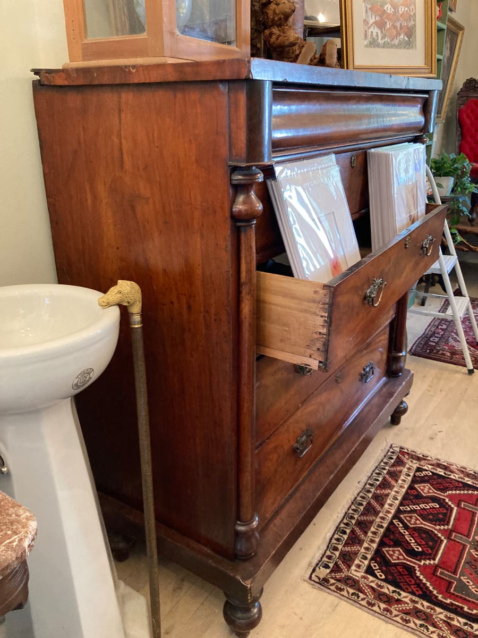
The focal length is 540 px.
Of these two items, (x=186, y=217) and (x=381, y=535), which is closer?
(x=186, y=217)

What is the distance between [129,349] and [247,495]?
0.38m

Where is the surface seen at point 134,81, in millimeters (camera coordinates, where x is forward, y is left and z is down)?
(896, 175, -396)

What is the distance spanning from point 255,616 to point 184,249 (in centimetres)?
79

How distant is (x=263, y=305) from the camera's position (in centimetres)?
96

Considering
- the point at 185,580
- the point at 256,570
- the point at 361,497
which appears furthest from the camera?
the point at 361,497

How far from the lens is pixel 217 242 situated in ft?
2.98

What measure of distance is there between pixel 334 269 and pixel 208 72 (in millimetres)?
489

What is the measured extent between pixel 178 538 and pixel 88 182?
78cm

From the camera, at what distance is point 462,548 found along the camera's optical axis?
142 cm

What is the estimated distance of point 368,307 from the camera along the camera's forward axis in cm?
104

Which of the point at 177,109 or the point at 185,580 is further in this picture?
the point at 185,580

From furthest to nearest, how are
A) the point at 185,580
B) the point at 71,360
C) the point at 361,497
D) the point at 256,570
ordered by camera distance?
1. the point at 361,497
2. the point at 185,580
3. the point at 256,570
4. the point at 71,360

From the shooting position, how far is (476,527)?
1.50m

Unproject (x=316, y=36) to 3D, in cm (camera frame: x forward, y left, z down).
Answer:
(183, -27, -96)

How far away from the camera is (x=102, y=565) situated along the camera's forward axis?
100 centimetres

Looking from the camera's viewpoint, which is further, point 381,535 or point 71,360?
point 381,535

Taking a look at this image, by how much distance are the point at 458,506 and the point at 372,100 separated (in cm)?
116

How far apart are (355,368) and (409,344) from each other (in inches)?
44.5

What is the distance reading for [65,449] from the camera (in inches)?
35.6

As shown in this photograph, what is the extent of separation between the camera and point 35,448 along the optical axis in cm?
87

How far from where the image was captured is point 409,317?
294cm

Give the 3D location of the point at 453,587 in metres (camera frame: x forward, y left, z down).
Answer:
(1.31, -0.52, 0.65)
